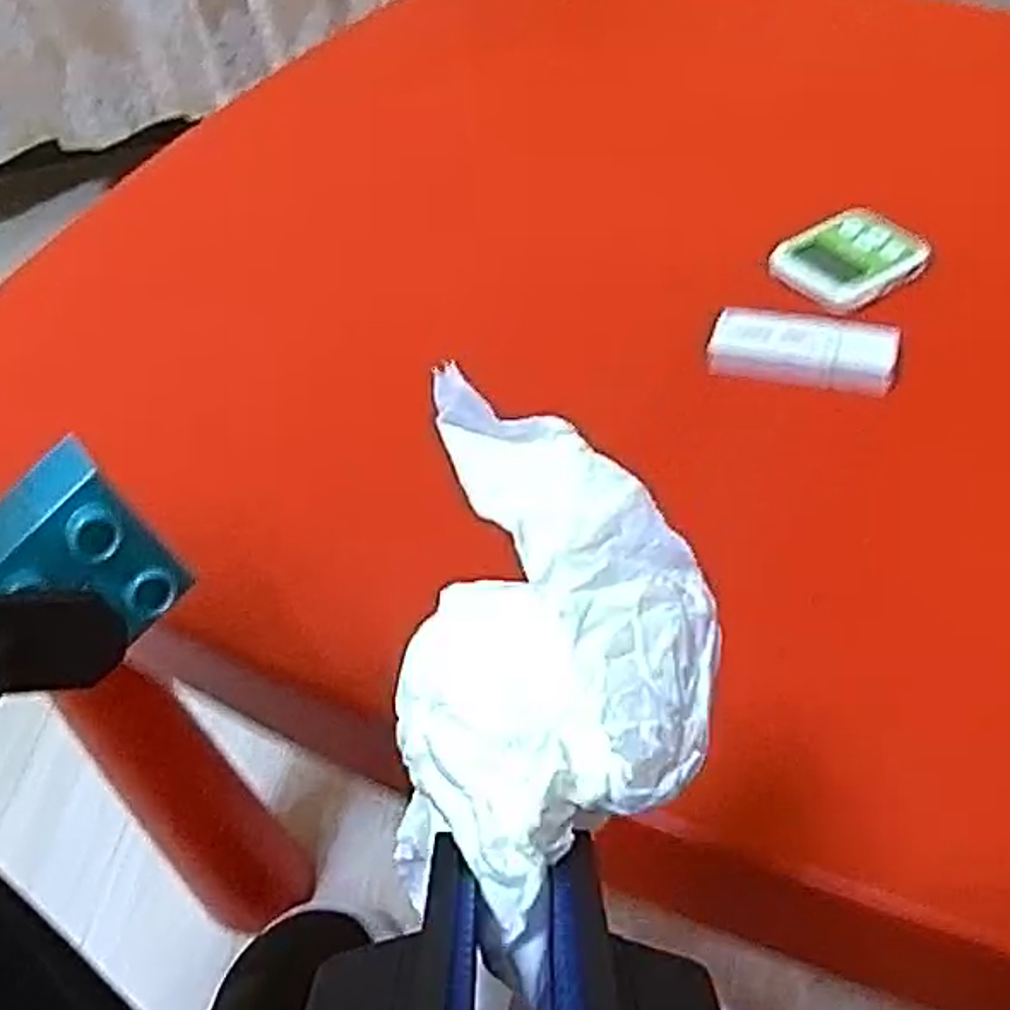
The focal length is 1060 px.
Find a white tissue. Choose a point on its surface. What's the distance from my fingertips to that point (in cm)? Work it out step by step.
Where the fingertips would meet: pixel (510, 898), depth ≈ 12.9 cm
White tissue: pixel (553, 699), depth ≈ 11.6 cm
Ahead = object depth − fingertip depth = 11.6 − 12.9 = -1.3 cm
Right of the fingertips ≈ 0.5 cm
Down from the fingertips ≈ -2.6 cm
Distance = √(ahead² + right² + down²) = √((-1.3)² + 0.5² + (-2.6)²) = 2.9 cm
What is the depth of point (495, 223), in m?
0.398
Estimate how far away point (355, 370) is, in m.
0.352
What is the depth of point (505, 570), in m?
0.281
